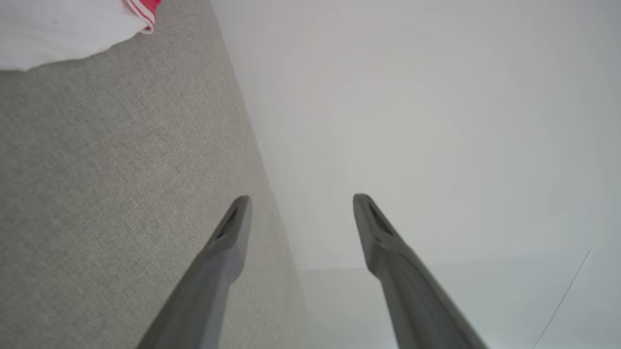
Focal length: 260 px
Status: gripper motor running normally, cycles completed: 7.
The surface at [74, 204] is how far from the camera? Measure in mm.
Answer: 132
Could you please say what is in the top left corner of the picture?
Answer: White fabric with red trim
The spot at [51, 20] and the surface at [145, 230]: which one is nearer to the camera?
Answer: spot at [51, 20]
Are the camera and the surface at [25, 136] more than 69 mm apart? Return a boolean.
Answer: True
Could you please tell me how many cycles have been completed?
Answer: 7 cycles
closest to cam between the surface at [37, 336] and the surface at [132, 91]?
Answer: surface at [37, 336]
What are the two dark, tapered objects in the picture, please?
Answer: The gripper's fingers
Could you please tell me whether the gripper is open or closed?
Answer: The gripper is open.
